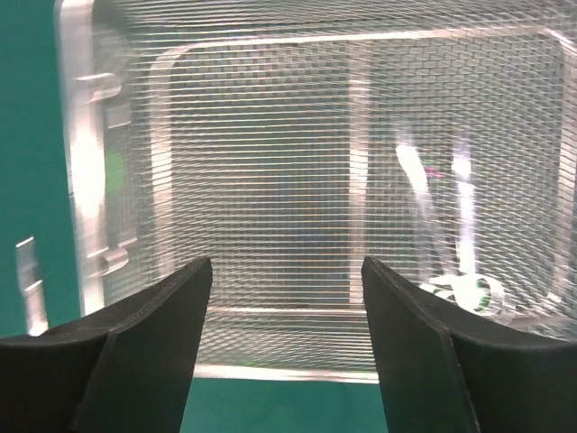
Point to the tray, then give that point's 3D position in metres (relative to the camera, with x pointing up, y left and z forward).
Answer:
(77, 162), at (0.036, 0.131, 0.217)

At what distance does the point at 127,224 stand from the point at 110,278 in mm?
42

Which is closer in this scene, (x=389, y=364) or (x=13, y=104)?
(x=389, y=364)

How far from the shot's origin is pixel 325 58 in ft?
0.86

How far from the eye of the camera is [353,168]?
26.8cm

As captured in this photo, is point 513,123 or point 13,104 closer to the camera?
point 513,123

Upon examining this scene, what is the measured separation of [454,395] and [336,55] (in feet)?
0.82

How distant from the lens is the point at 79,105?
215mm

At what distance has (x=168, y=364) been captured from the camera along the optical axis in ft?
0.32

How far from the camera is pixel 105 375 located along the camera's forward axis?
0.214 feet

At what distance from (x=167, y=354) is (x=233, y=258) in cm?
18.8

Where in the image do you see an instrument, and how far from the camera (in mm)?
(462, 291), 267 mm

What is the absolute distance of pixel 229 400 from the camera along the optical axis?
0.978ft

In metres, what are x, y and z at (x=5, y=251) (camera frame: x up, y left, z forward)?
(-0.027, 0.246, 0.305)

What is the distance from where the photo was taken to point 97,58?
22.7 centimetres

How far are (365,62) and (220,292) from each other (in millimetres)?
210

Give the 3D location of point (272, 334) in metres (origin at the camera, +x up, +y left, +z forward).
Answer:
(-0.092, 0.013, 0.287)

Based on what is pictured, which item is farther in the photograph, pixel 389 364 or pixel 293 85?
pixel 293 85

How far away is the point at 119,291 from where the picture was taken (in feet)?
0.83
